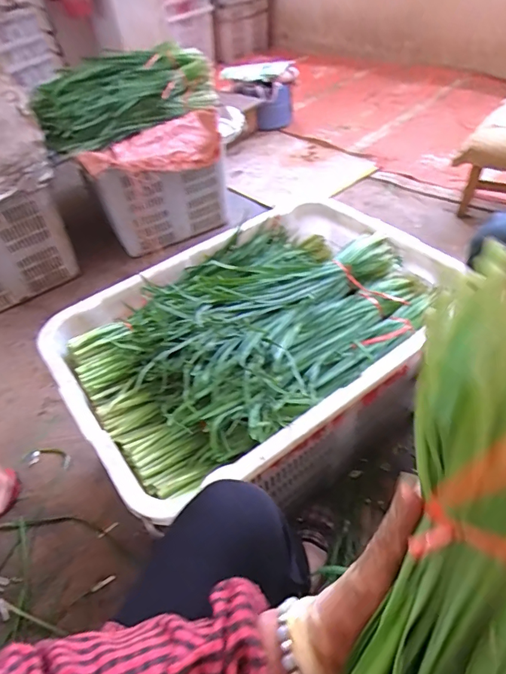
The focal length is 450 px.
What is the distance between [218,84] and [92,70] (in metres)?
1.319

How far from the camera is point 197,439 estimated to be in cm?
67.7

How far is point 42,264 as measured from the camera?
4.420 feet

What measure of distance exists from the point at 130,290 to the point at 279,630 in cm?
68.5

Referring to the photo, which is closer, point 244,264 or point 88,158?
point 244,264

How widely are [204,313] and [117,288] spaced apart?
8.08 inches

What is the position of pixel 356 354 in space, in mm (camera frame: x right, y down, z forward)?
(170, 28, 737)

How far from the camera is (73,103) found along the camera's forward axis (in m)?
1.355

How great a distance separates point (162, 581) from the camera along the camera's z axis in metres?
0.443

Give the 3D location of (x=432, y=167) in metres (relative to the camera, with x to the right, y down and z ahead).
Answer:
(0.732, -0.693, 1.826)

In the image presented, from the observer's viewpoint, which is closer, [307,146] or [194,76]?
[194,76]

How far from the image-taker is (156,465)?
2.152 feet

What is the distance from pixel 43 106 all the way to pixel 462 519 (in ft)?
5.285

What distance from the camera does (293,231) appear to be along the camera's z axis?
3.349 ft

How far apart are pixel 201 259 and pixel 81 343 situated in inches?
11.72

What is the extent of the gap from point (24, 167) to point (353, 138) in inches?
64.91

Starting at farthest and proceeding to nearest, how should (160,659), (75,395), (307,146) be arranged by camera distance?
(307,146) > (75,395) > (160,659)

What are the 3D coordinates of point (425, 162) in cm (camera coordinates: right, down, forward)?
(71.9, -72.9, 186.7)

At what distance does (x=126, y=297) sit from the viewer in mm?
858

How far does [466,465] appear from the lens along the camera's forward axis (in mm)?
218

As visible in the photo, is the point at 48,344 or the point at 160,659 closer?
the point at 160,659

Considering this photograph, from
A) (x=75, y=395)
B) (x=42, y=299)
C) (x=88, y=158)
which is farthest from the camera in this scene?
(x=42, y=299)

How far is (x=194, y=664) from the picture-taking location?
269 millimetres
